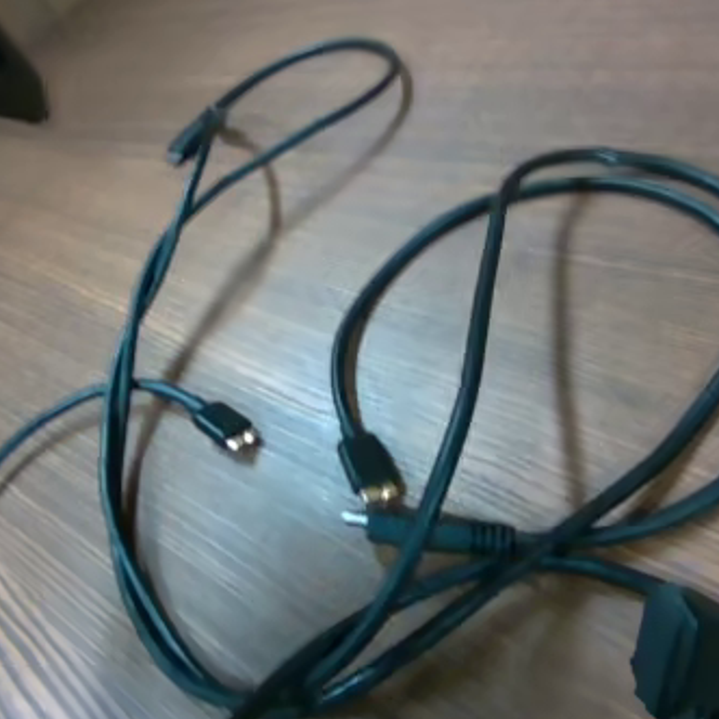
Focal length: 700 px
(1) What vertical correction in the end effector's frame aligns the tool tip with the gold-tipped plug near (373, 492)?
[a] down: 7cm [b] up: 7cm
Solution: a
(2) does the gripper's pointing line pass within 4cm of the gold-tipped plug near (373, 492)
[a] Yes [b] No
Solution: b
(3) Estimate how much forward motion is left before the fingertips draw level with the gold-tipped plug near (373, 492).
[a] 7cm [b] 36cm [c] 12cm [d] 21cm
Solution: c
